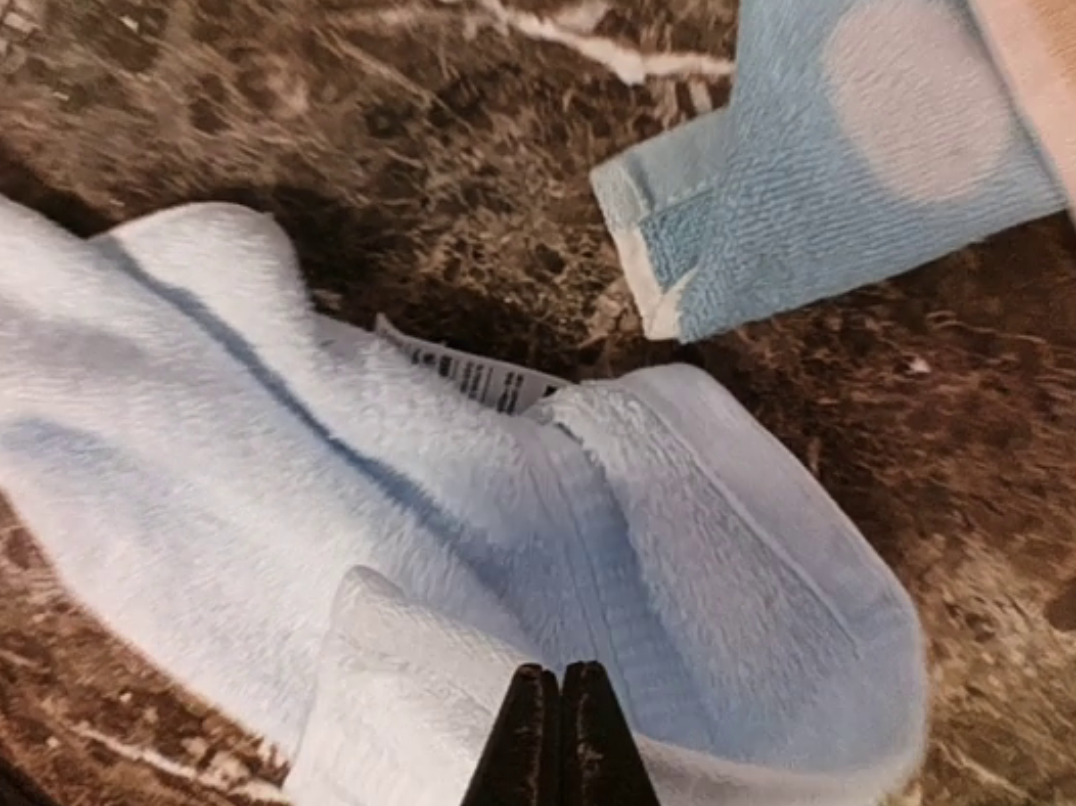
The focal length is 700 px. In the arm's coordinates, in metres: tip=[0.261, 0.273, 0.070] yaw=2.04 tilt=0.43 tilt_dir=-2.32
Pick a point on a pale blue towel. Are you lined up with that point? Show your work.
Pale blue towel: at (868, 150)
Going straight down, the gripper lands at: (595, 576)
Offset right in the image ≈ 0.054 m
Offset up in the image ≈ 0.087 m
Image right, in the arm's axes = (cos(yaw), sin(yaw)) = (cos(2.04), sin(2.04)) = (-0.452, 0.892)
Image up, in the arm's axes = (-sin(yaw), cos(yaw)) = (-0.892, -0.452)
Move = offset right · image right + offset up · image up = 0.054 · (-0.452, 0.892) + 0.087 · (-0.892, -0.452) = (-0.102, 0.009) m
Target = tip + move = (0.261, 0.273) + (-0.102, 0.009) = (0.159, 0.282) m
Length of the move = √((-0.102)² + 0.009²) = 0.102 m
Lined up (within 0.02 m)? 0.102 ≥ 0.02, so no
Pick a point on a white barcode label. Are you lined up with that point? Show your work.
White barcode label: at (508, 387)
Going straight down, the gripper lands at: (595, 576)
Offset right in the image ≈ -0.022 m
Offset up in the image ≈ 0.039 m
Image right, in the arm's axes = (cos(yaw), sin(yaw)) = (cos(2.04), sin(2.04)) = (-0.452, 0.892)
Image up, in the arm's axes = (-sin(yaw), cos(yaw)) = (-0.892, -0.452)
Move = offset right · image right + offset up · image up = -0.022 · (-0.452, 0.892) + 0.039 · (-0.892, -0.452) = (-0.025, -0.037) m
Target = tip + move = (0.261, 0.273) + (-0.025, -0.037) = (0.236, 0.236) m
Length of the move = √((-0.025)² + (-0.037)²) = 0.045 m
Lined up (within 0.02 m)? 0.045 ≥ 0.02, so no
